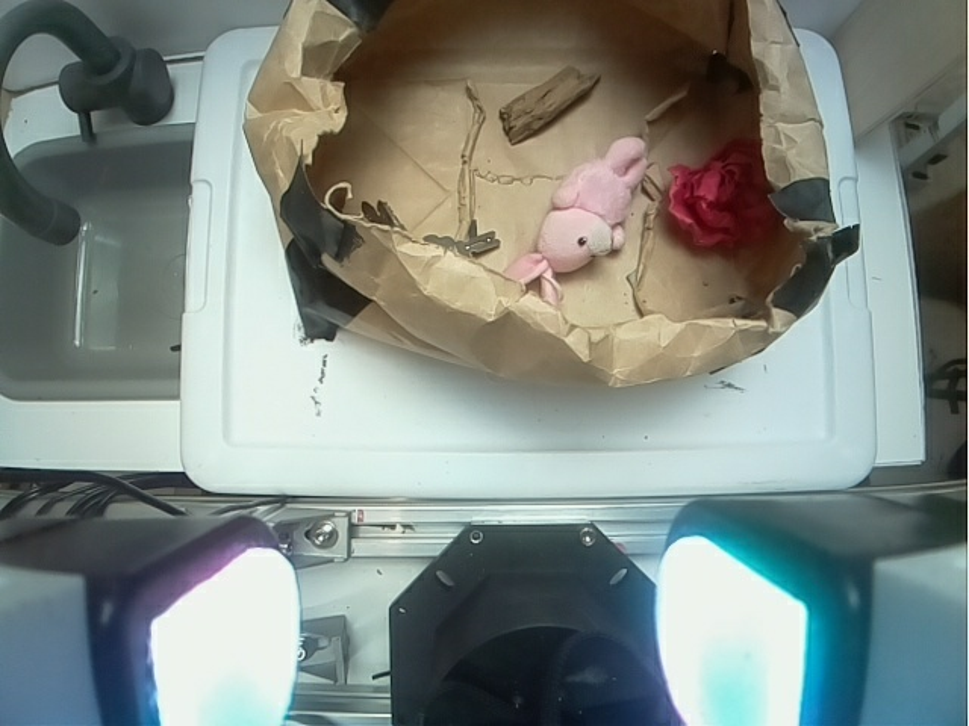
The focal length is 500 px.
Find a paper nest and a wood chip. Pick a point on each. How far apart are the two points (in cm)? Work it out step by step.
Paper nest: at (456, 303), depth: about 17.9 cm
Wood chip: at (548, 103), depth: about 28.8 cm
Gap in the image plane: about 14.3 cm
Depth gap = 28.8 - 17.9 = 10.9 cm
Straight-line distance = sqrt(gap in the image plane^2 + depth gap^2) = sqrt(14.3^2 + 10.9^2) = 18.0 cm
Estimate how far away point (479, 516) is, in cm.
28.7
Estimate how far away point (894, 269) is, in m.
0.299
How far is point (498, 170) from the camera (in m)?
0.297
